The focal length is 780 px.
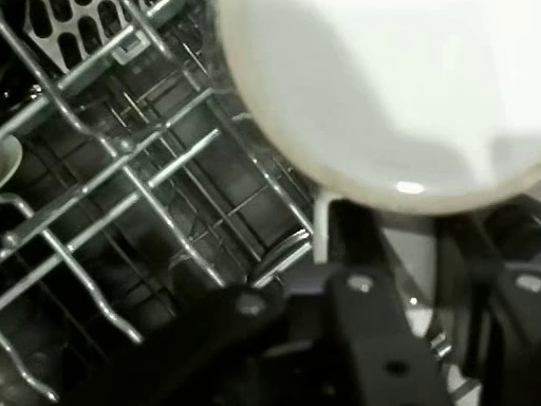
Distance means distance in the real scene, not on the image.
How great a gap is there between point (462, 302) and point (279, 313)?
0.044 m

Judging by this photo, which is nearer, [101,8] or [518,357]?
[518,357]

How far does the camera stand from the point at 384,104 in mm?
137

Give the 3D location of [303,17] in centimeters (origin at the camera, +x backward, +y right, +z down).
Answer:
(-13.4, 0.6, -3.2)

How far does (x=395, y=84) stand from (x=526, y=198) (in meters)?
0.202

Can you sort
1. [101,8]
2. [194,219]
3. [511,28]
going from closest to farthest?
[511,28]
[101,8]
[194,219]

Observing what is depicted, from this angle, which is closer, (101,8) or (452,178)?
(452,178)

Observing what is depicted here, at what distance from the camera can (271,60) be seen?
136 millimetres

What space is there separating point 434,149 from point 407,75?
0.014 meters

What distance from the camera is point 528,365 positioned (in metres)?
0.113

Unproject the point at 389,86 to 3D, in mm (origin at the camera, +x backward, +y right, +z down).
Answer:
(-136, 21, -21)

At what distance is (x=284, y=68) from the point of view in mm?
136

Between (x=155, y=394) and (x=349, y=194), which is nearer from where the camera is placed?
(x=155, y=394)

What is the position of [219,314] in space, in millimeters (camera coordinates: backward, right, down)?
(-117, -8, 17)

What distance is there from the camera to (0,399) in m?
0.590

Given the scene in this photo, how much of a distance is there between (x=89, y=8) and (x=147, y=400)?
404 mm

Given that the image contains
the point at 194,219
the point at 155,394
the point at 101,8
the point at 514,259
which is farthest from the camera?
the point at 194,219

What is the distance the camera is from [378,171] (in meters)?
0.139

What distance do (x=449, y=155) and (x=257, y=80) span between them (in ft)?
0.121

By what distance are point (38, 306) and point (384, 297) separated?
1.806 ft

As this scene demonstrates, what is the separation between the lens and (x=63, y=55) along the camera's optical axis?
0.479m

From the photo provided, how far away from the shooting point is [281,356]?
119 millimetres

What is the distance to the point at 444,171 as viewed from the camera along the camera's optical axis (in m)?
0.140
